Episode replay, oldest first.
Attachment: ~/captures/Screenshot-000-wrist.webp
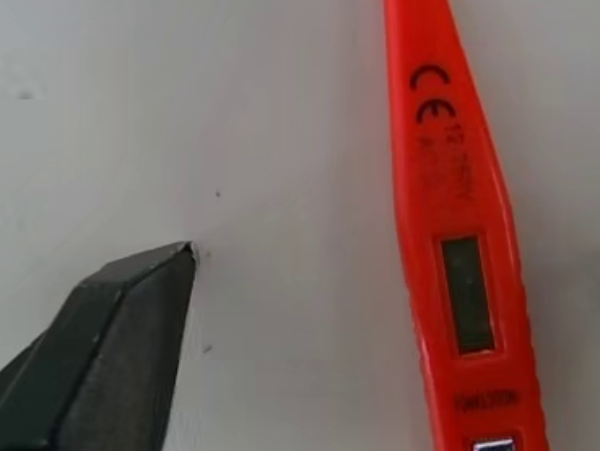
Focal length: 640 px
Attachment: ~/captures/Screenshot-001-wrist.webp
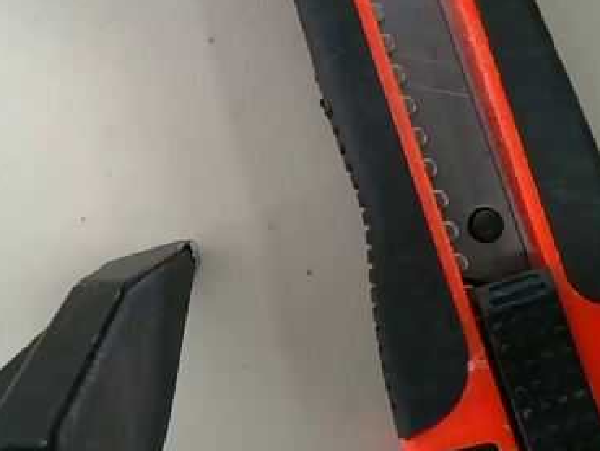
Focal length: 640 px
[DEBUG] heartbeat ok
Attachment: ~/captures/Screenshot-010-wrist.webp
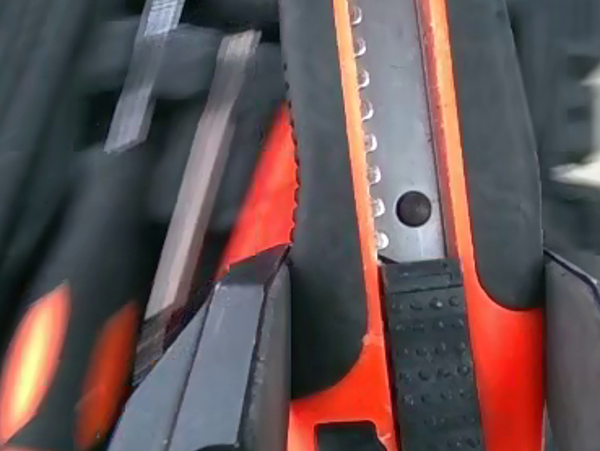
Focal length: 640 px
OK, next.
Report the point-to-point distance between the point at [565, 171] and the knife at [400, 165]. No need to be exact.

~7 cm

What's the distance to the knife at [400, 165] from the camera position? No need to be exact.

~10 cm

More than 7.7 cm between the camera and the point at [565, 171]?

yes

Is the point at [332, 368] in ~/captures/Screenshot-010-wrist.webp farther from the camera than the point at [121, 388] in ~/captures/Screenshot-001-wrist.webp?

yes

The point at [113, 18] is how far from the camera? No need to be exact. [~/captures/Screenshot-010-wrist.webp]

~18 cm

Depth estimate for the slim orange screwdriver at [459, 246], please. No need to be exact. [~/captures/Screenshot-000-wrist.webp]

~9 cm

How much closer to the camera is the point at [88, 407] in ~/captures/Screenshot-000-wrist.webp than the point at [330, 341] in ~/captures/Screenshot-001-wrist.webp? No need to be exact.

4 cm

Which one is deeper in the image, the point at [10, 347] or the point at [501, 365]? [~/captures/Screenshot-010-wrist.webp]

the point at [10, 347]

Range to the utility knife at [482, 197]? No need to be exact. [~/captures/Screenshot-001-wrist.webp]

~9 cm

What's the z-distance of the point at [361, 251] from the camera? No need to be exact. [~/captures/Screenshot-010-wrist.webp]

~10 cm

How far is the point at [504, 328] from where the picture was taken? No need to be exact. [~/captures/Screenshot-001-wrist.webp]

~8 cm

